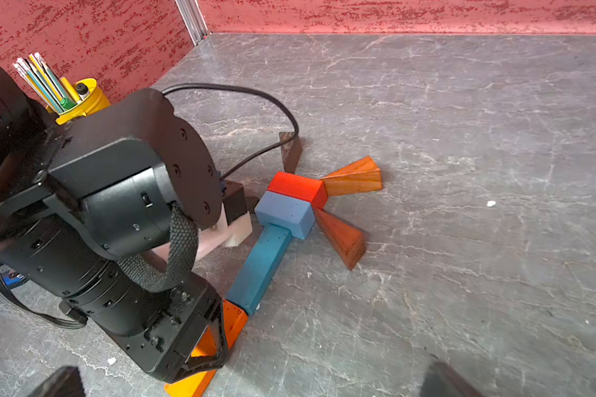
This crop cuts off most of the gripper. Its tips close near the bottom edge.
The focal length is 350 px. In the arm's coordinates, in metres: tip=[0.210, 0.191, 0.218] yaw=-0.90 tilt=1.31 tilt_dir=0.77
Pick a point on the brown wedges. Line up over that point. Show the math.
Brown wedges: pixel (340, 238)
Going straight down, the gripper lands: below the picture
Gap right in the picture ≈ 0.028 m
Gap up in the picture ≈ 0.180 m
Picture right, in the arm's axes = (cos(yaw), sin(yaw)) = (cos(-0.90), sin(-0.90)) = (0.622, -0.783)
Picture up, in the arm's axes = (-sin(yaw), cos(yaw)) = (0.783, 0.622)
Move = gap right × picture right + gap up × picture up = 0.028 × (0.622, -0.783) + 0.180 × (0.783, 0.622) = (0.158, 0.090) m
Target = tip + move = (0.210, 0.191) + (0.158, 0.090) = (0.368, 0.281) m
Length of the move = √(0.158² + 0.090²) = 0.182 m
Lined up before the move (within 0.02 m)? 0.182 ≥ 0.02, so no
